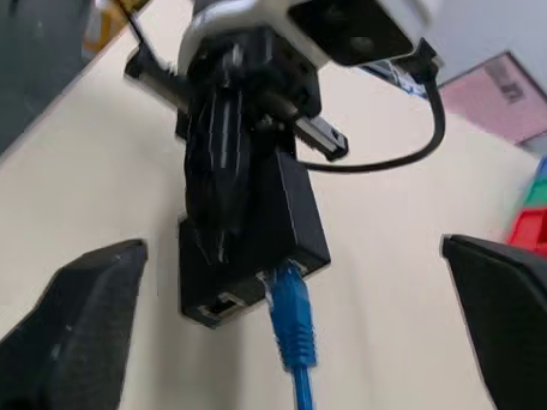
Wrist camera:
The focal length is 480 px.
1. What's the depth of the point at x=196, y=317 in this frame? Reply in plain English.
Maybe 7.1 inches.
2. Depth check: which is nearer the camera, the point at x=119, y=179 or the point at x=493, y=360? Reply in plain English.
The point at x=493, y=360.
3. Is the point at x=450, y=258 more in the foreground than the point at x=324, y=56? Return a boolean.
true
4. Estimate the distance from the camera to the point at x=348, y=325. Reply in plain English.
The depth is 12.5 inches.
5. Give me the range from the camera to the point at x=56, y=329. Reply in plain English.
2.5 inches or so.
